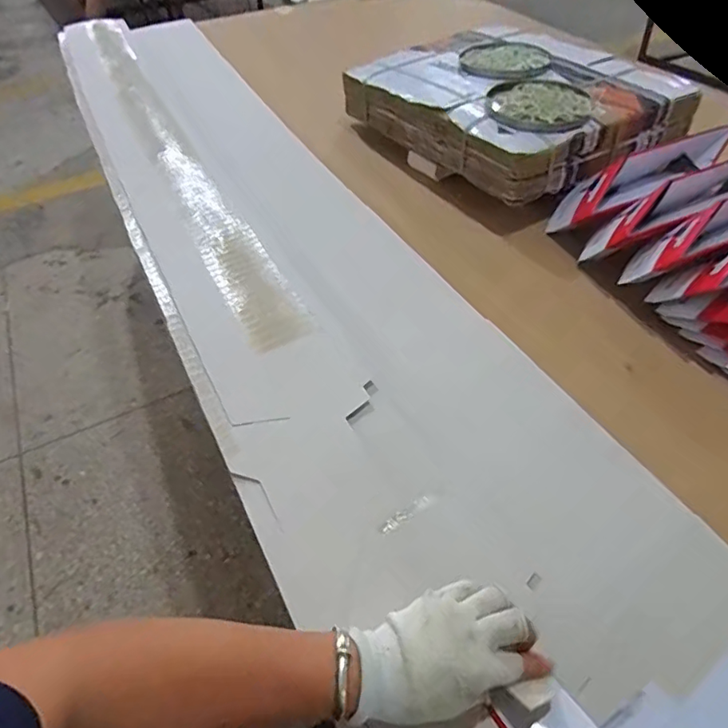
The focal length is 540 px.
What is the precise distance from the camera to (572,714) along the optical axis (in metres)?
0.392

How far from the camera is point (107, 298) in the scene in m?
1.990

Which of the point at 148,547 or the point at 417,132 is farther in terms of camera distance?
the point at 148,547

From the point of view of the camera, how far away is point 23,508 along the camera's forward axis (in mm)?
1379

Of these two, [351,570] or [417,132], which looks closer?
[351,570]

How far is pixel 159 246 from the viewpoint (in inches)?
32.60

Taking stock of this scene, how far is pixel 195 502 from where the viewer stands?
4.515ft

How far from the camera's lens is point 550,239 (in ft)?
2.777

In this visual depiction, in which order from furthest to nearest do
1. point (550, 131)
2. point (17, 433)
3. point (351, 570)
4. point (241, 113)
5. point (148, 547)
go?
1. point (241, 113)
2. point (17, 433)
3. point (148, 547)
4. point (550, 131)
5. point (351, 570)

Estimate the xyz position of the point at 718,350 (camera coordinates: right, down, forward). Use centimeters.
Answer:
(42.7, -1.7, 64.8)

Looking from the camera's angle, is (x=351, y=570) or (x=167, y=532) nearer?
(x=351, y=570)

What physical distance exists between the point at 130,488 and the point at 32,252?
1336mm

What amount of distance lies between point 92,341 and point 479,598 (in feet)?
5.828

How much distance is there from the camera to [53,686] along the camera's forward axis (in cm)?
28.2

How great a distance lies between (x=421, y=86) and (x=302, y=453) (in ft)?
2.419

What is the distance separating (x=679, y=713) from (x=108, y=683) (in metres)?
0.353

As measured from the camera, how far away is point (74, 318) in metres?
1.925

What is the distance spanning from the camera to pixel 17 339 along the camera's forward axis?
73.19 inches

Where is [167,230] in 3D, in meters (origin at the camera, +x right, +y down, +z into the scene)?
(-0.310, -0.210, 0.845)

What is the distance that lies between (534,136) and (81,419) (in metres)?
1.424

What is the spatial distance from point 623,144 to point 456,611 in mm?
819

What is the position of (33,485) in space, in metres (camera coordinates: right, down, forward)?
(-0.877, 0.323, 1.427)

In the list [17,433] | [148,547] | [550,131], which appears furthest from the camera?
[17,433]
